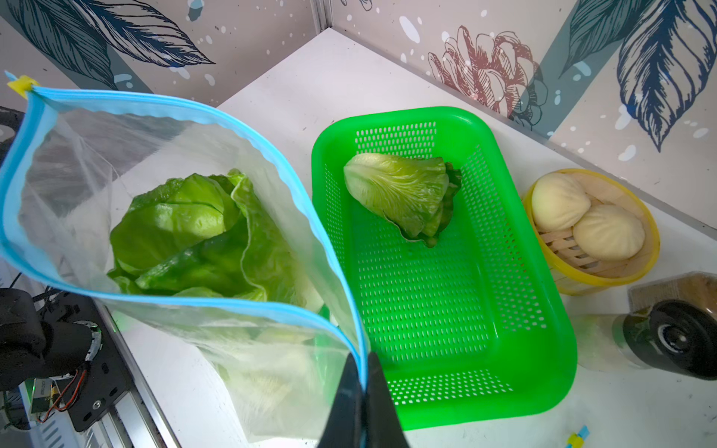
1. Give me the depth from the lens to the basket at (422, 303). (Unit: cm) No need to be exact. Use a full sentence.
Looking through the camera, the basket at (422, 303) is about 37 cm away.
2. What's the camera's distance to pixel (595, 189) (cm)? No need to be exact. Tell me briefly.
Along the camera's viewing axis, pixel (595, 189) is 37 cm out.
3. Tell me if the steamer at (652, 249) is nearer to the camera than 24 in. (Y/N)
Y.
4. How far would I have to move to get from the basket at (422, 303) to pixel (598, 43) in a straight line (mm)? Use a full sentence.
The distance separating the basket at (422, 303) and pixel (598, 43) is roughly 457 mm.
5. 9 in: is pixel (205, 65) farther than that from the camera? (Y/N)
Y.
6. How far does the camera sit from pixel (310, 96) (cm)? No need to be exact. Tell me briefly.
Pixel (310, 96) is at a depth of 56 cm.
